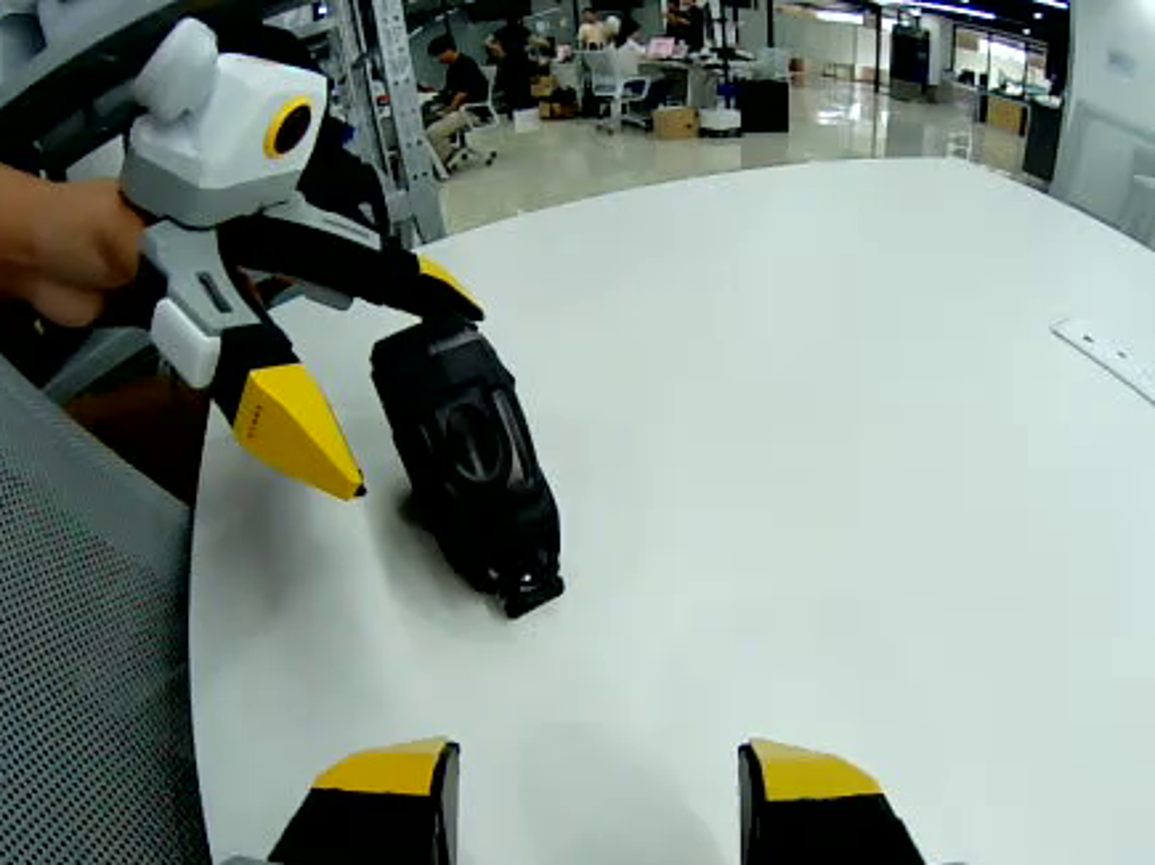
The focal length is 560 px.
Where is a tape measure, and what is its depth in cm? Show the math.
Pixel: (468, 455)
Edge pixels: (423, 322), (525, 615)
Apparent span = √((525 − 423)² + (615 − 322)²) = 310 px
Actual span ≈ 11.2 cm
Distance = focal length × actual span / apparent span = 560 × 11.2 / 310 = 20.2 cm
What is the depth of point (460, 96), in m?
3.780
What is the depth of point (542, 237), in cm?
49.0
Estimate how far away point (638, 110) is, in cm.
417.2
